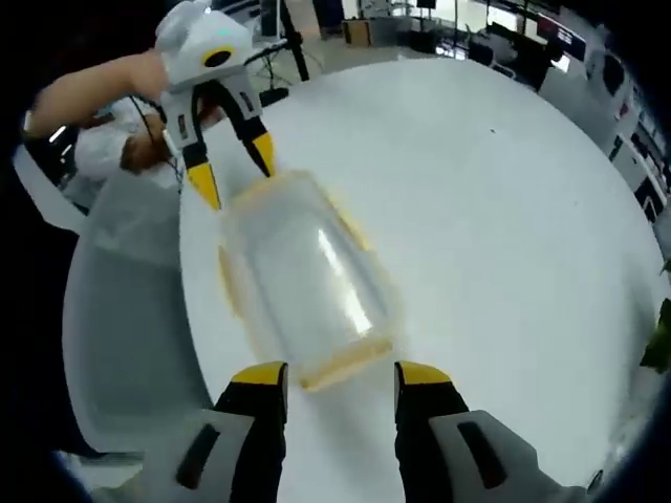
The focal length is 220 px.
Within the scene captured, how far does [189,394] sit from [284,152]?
39.0cm

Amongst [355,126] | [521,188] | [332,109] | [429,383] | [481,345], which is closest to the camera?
[429,383]

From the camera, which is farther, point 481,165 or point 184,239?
point 184,239

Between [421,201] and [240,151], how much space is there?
350mm

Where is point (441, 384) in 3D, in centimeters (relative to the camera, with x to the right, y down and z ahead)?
(4.6, 5.7, 8.1)

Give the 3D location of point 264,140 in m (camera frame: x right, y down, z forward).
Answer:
(-0.078, -0.124, 0.201)

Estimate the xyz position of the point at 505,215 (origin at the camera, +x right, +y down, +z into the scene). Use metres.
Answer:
(0.219, -0.057, 0.227)

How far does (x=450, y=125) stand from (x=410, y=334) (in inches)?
14.49

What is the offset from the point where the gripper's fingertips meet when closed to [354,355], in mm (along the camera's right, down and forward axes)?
(4, 37, 68)

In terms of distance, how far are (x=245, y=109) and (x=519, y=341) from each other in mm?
373

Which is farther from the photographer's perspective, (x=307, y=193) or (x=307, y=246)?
(x=307, y=193)

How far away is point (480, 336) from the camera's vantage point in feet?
0.587

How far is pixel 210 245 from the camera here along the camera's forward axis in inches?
11.17

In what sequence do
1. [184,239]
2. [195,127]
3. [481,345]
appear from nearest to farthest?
[195,127] → [481,345] → [184,239]

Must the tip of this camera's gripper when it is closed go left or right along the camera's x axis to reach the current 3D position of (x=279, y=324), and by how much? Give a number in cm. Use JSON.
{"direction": "left", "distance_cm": 7.4}

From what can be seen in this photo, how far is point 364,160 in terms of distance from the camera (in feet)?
0.984

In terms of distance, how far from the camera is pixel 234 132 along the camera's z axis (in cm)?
42.3

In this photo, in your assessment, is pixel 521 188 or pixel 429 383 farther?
pixel 521 188

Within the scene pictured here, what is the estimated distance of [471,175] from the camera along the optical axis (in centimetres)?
26.1

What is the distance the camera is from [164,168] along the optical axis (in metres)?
0.599

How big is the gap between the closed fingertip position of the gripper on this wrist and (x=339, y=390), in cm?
9.0

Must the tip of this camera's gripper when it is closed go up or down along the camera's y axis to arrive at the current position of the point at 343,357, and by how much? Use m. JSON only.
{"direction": "down", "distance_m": 0.039}

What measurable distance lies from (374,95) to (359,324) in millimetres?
471

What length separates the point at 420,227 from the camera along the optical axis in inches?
9.46

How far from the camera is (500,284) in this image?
0.641ft

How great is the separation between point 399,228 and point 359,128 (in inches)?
8.62

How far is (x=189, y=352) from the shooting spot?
23.8cm
